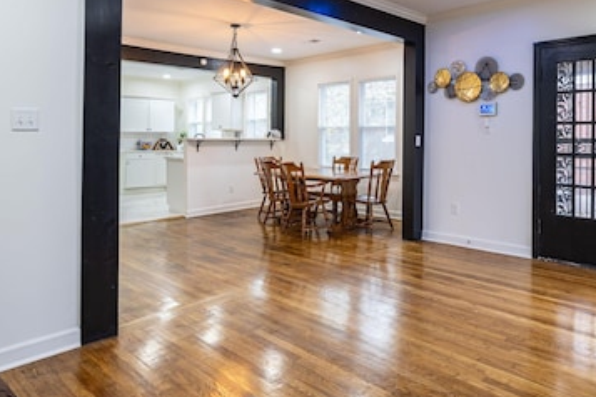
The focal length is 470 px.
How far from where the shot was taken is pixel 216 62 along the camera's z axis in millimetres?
7990

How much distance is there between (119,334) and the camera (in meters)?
3.16

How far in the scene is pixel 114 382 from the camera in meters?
2.58

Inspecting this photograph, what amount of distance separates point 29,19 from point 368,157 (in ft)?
17.6

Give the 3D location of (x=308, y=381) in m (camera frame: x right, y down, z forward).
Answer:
(0.07, 0.88, 2.45)

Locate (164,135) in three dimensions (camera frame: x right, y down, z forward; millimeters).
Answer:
(-3057, -1543, 11588)

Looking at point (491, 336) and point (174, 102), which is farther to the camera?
point (174, 102)

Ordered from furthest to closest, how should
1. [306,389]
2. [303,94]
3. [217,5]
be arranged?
[303,94], [217,5], [306,389]

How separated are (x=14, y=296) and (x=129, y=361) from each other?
27.3 inches

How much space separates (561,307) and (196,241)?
390 cm

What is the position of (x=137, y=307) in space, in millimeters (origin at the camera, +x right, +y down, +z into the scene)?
(-1071, 728, 3601)

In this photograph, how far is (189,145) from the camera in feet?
23.8

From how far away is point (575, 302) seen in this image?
324 centimetres

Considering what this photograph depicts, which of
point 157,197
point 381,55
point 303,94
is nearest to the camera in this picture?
point 381,55

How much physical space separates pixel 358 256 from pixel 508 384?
260 cm

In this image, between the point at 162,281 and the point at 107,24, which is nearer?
the point at 107,24

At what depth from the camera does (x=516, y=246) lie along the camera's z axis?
14.9 ft

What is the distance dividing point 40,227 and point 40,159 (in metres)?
0.38

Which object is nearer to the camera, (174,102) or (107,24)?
(107,24)

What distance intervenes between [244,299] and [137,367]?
1.04 meters

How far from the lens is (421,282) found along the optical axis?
3.86 meters

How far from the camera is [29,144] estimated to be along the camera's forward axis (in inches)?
109

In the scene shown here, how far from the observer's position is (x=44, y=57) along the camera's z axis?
2.75 meters
